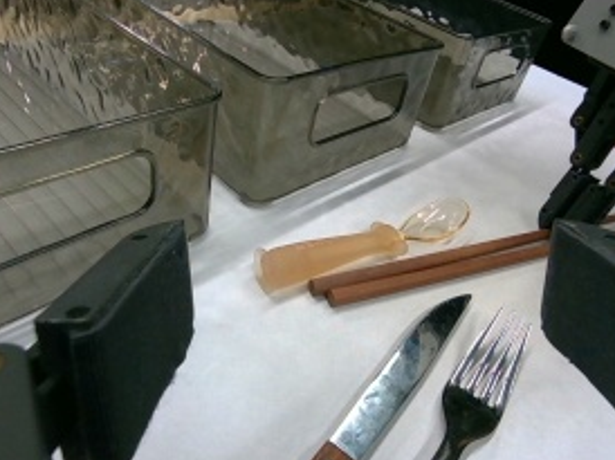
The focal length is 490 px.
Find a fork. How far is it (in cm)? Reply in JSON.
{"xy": [476, 391], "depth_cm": 20.2}
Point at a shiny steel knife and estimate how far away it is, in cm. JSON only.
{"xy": [349, 447], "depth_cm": 17.1}
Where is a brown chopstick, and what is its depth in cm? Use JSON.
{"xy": [349, 295], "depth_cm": 22.6}
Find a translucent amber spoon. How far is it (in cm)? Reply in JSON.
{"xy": [288, 263], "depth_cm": 22.3}
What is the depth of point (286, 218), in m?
0.268
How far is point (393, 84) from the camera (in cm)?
30.5
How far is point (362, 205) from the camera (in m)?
0.291
